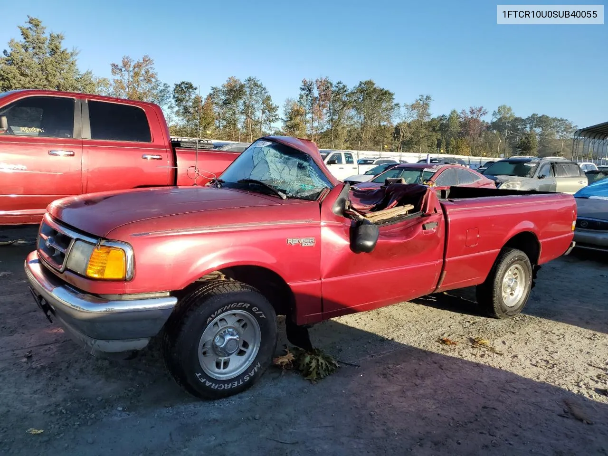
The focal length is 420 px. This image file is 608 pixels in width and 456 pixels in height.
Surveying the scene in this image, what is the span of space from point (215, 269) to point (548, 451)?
2.33m

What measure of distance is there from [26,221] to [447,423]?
17.2ft

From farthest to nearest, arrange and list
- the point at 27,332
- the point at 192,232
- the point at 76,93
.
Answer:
the point at 76,93, the point at 27,332, the point at 192,232

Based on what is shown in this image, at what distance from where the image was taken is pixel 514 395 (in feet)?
10.4

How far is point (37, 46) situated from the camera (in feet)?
119

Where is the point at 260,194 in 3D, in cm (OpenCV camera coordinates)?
(-35, -27, 338)

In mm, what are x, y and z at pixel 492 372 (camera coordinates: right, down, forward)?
(1569, 1205, 3504)

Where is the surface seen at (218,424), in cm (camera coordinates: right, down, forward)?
(-54, 124, 265)

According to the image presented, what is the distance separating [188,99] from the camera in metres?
35.5

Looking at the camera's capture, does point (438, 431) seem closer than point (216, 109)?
Yes

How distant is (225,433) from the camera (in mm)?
2568

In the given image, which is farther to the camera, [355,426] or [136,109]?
[136,109]

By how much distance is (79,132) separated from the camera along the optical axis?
5527 mm

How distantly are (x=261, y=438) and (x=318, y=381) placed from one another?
783 millimetres

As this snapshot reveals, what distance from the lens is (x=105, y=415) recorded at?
2.69 metres

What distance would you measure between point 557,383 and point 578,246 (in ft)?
16.6

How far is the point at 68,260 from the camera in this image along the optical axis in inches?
104

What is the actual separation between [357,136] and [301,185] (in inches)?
1953

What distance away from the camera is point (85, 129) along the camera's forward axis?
18.3 ft

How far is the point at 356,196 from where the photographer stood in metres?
4.68

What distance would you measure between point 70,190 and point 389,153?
113 ft

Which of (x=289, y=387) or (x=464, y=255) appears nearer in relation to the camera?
(x=289, y=387)

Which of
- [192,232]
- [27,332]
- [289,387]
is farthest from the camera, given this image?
[27,332]
